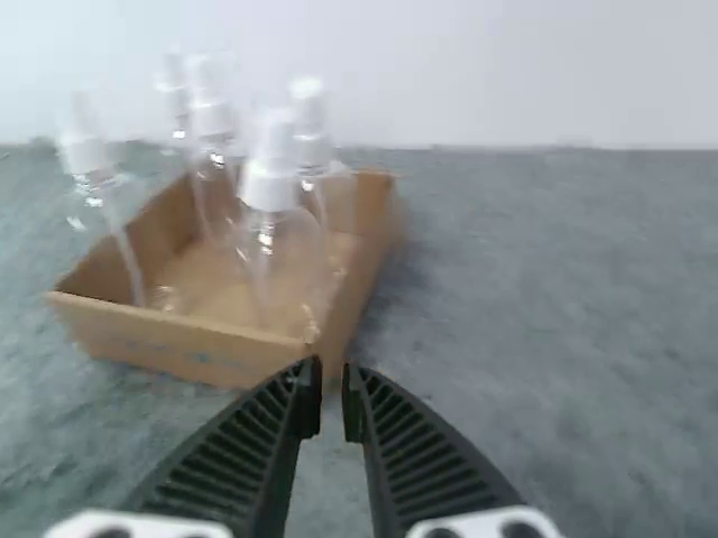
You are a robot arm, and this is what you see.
From this photo, how wide is the spray-topped bottle located at (218,154)? No need to be exact. Write numbers in words.
three centimetres
how far is it the cardboard box located at (208,346) to the spray-topped bottle located at (218,154)
No need to be exact. Write numbers in words.
twelve centimetres
